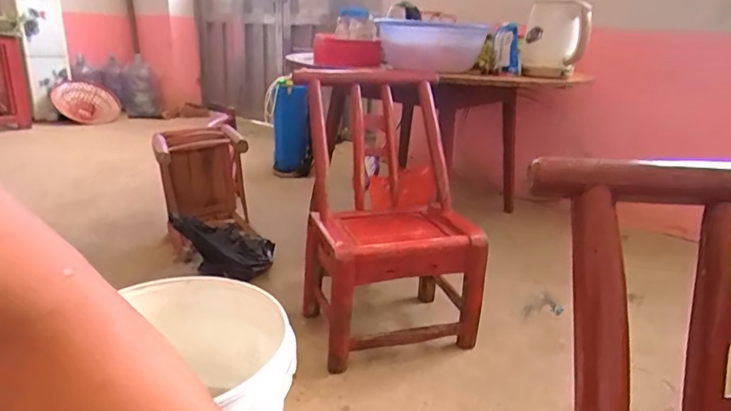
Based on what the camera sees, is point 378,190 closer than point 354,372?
No

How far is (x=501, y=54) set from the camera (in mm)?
1590

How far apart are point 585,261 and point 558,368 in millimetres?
829

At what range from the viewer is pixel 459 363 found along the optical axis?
121.3cm

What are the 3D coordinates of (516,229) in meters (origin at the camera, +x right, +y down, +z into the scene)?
(0.668, 0.107, 2.209)

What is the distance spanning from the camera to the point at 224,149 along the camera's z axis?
188.2 centimetres

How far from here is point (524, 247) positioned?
216.0 centimetres

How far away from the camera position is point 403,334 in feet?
3.853

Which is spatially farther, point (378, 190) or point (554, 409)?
point (378, 190)

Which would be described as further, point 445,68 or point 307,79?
point 445,68

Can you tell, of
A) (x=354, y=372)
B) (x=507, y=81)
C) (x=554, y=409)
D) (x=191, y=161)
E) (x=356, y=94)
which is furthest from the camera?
(x=191, y=161)

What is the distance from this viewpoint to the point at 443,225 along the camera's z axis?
1.238 metres

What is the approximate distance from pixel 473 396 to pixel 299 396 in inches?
14.77

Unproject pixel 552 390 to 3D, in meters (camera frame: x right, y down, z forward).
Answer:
(0.410, 0.404, 1.092)

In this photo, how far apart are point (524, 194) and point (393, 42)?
1.054m

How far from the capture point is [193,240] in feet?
5.012

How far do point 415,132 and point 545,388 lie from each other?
1.442 metres

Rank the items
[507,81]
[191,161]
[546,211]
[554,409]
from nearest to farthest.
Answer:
[554,409] < [507,81] < [191,161] < [546,211]

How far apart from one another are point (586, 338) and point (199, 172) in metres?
1.692

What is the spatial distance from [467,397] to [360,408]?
0.235 metres

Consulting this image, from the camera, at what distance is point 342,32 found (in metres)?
1.814

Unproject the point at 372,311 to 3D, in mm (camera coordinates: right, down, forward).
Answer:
(20, 299, 1412)

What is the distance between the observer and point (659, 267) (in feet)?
5.409
